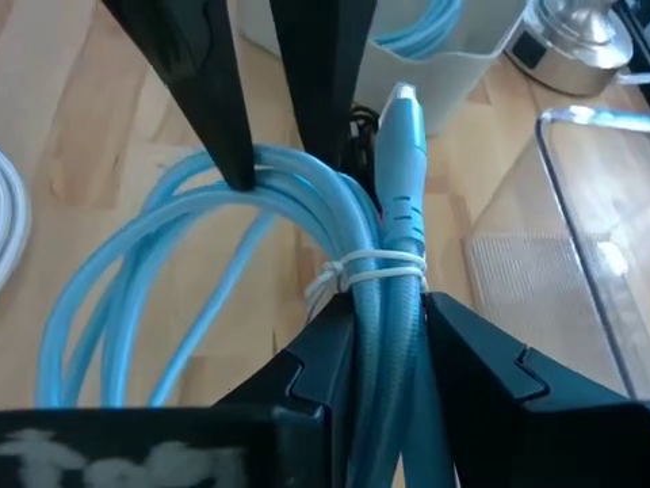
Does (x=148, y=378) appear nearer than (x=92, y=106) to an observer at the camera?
Yes

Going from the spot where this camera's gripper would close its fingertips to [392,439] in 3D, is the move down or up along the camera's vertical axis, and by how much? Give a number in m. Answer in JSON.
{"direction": "down", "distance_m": 0.020}

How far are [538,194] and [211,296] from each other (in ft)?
0.557

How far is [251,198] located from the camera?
0.134 m

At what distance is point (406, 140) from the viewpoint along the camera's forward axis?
0.367 feet

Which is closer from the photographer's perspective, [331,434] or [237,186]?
[331,434]

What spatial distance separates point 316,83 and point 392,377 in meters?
0.097

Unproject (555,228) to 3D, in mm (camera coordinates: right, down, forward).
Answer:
(101, -7, 185)

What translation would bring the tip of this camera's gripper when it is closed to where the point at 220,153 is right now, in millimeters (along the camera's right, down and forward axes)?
(-49, -43, 20)

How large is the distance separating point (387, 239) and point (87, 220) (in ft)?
0.661

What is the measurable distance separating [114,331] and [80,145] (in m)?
0.163

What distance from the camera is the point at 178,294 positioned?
9.27 inches

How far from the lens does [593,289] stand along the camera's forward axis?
0.158 meters

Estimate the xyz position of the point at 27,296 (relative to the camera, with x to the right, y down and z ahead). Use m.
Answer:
(-0.141, 0.025, 0.222)

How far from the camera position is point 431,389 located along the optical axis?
8.8 cm

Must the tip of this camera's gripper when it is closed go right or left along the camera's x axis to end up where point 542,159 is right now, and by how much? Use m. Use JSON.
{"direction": "right", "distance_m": 0.078}

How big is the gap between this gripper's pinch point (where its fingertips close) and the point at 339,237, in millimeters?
25

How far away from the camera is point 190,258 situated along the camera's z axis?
0.808 ft

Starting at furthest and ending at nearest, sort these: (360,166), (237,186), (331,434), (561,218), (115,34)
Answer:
1. (115,34)
2. (360,166)
3. (561,218)
4. (237,186)
5. (331,434)

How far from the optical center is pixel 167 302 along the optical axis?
0.232 m

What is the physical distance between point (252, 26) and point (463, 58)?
15.5cm

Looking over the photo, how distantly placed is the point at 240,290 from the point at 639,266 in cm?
28.3

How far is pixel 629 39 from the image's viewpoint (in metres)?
0.387

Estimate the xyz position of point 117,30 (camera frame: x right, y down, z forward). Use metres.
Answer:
(-0.144, -0.149, 0.317)

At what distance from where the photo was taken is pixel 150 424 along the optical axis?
3.5cm

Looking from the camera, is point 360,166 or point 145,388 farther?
point 360,166

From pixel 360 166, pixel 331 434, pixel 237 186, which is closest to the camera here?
pixel 331 434
